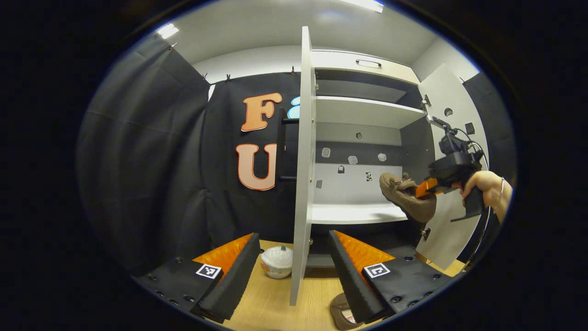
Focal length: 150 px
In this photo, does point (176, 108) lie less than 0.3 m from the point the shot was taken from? Nope.
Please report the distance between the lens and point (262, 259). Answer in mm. Roughly 454 mm.
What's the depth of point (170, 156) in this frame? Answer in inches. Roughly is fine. 27 in or so.
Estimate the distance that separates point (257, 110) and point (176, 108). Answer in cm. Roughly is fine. 64 cm or so.
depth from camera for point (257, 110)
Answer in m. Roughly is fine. Approximately 1.02 m.
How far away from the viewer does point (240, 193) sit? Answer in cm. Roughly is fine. Approximately 100 cm.
